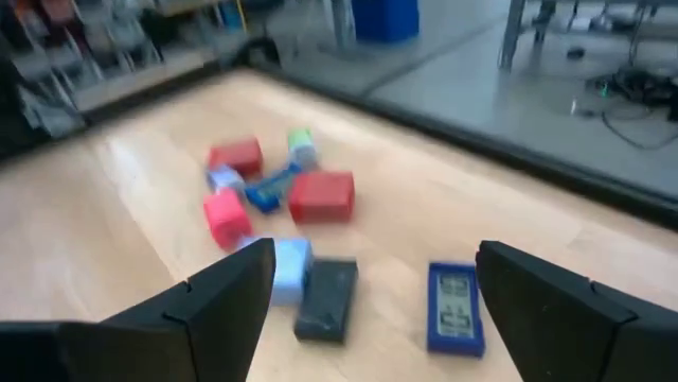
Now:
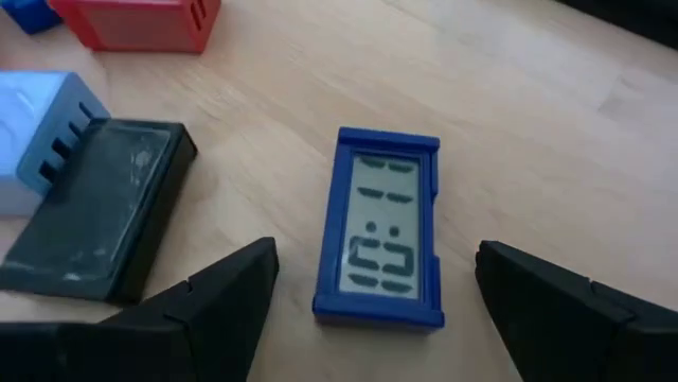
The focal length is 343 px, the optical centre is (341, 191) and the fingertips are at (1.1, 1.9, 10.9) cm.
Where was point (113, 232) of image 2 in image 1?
[338, 308]
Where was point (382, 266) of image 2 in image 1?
[455, 325]
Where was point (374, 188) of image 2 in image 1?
[448, 289]
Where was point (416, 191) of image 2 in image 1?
[469, 290]
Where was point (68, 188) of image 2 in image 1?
[313, 290]
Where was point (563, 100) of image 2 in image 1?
[547, 241]
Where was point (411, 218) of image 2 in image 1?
[467, 302]
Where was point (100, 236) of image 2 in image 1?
[333, 309]
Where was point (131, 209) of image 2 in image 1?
[343, 298]
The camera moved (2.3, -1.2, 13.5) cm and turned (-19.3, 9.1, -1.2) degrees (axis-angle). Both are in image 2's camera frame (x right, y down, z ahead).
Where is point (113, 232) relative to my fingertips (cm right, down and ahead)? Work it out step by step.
Match in image 1: (338, 308)
Lens distortion: small
Corrected for the turn = (338, 308) rotated by (19.3, -9.1, 1.2) degrees = (283, 188)
Disparity in x = 283 - 113 = 170 px
Pixels from centre = 283 - 341 = -58 px
Depth = (focal length · move right - pixels from centre · move ahead) / disparity = (343 · 2.3 - (-58) · 13.5) / 170 = (788.9 - (-783)) / 170 = 1571.9 / 170 = 9.2 cm
Right of the camera = (x - centre x) · depth / focal length = (113 - 341) · 9.2 / 343 = -6.1 cm
Down from the camera = (y - centre y) · depth / focal length = (232 - 191) · 9.2 / 343 = 1.1 cm
From the fingertips = (right, down, depth) - fingertips = (-6.1, 1.1, 9.2) - (1.1, 1.9, 10.9) = (-7.2, -0.8, -1.7) cm
Is that point where the fingertips would close? no
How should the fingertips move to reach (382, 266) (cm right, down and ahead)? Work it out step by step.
Match in image 1: (455, 325)
Lens distortion: small
Corrected for the turn = (455, 325) rotated by (19.3, -9.1, 1.2) degrees = (390, 202)
Disparity in y = 202 - 266 = -64 px
Pixels from centre = 202 - 191 = 11 px
Depth = (focal length · move down - pixels from centre · move ahead) / disparity = (343 · (-1.2) - 11 · 13.5) / (-64) = (-411.6 - 148.5) / (-64) = -560.1 / (-64) = 8.8 cm
Right of the camera = (x - centre x) · depth / focal length = (382 - 341) · 8.8 / 343 = 1.1 cm
Down from the camera = (y - centre y) · depth / focal length = (266 - 191) · 8.8 / 343 = 1.9 cm
From the fingertips = (right, down, depth) - fingertips = (1.1, 1.9, 8.8) - (1.1, 1.9, 10.9) = (0.0, 0.0, -2.1) cm
Is that point where the fingertips would close? yes
